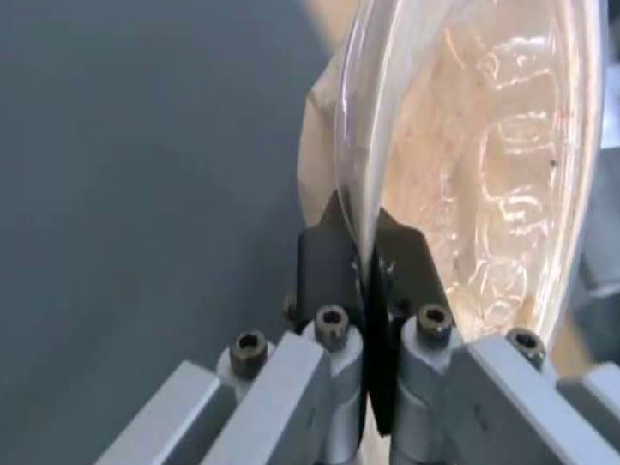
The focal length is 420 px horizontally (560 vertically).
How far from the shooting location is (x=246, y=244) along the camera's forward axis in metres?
0.260

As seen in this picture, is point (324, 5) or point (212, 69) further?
point (324, 5)

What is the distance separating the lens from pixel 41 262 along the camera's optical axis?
0.591ft

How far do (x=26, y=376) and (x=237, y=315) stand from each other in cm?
10.4

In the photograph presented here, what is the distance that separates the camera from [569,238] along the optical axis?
178mm

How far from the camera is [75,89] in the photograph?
211 mm

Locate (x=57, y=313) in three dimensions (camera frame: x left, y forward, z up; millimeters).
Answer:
(108, 180, -26)

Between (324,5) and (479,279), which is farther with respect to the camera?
(324,5)

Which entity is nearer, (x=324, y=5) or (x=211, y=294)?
(x=211, y=294)

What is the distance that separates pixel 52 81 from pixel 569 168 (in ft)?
0.791

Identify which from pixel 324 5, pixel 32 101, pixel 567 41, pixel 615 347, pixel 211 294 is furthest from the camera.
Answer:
pixel 615 347

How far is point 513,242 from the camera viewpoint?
0.179 m

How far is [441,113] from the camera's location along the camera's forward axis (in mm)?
176

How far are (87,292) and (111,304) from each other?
0.037 ft

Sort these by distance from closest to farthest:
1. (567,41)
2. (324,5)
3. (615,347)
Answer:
(567,41) < (324,5) < (615,347)

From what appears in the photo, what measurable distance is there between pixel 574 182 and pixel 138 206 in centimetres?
20.6

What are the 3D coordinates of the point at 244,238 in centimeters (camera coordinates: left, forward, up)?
(4.0, 26.0, -0.3)

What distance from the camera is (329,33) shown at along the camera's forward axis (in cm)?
39.9

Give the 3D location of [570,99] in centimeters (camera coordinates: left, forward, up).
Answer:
(-10.8, 16.8, 4.1)

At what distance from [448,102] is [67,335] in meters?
0.179

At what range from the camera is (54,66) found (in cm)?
20.7

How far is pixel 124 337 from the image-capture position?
196 mm

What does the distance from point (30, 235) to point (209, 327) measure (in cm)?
9.0
